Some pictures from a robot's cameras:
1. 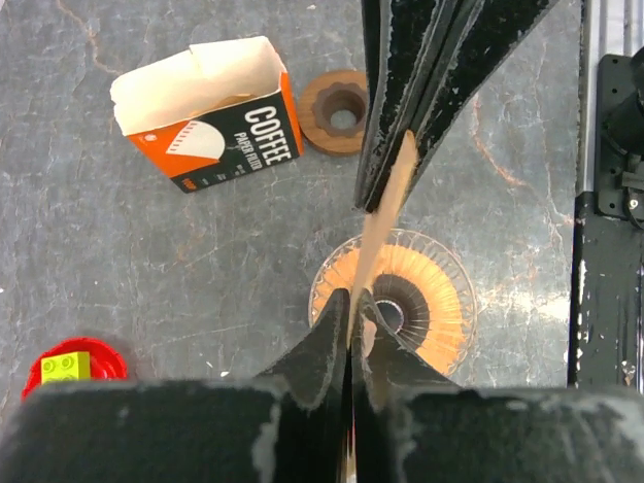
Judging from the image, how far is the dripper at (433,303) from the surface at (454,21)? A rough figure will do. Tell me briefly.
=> They're about 241 millimeters apart.
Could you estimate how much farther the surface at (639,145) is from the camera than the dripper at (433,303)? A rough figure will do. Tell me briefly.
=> Depth difference is 134 millimeters.
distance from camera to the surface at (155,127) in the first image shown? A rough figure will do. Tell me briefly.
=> Approximately 398 millimeters.
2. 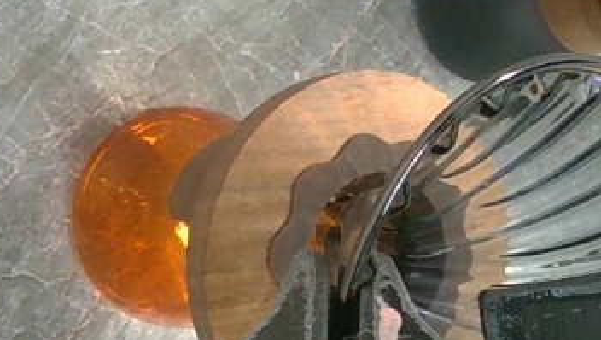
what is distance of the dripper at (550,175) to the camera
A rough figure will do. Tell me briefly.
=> 178 millimeters.
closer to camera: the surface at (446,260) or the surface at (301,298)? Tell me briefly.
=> The surface at (301,298) is nearer.
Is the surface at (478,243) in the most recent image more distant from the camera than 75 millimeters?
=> Yes
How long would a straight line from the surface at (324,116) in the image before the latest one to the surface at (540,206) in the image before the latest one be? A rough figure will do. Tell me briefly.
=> approx 251 millimeters
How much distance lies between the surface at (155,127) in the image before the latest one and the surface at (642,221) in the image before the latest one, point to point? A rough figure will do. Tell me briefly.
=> Best guess: 489 millimeters.
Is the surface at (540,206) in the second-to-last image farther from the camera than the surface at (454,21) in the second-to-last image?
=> Yes
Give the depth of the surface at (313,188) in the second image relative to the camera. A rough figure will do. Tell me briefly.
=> Its depth is about 178 millimeters.
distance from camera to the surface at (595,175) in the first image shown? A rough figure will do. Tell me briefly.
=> Estimated at 461 millimeters.
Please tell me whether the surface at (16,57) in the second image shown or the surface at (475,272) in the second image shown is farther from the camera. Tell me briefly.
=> The surface at (16,57) in the second image shown lies farther out.
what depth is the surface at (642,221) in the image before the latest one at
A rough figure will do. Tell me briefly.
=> That's 440 millimeters.
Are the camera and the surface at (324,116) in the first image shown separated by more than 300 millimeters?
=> Yes
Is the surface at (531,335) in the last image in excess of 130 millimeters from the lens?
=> Yes
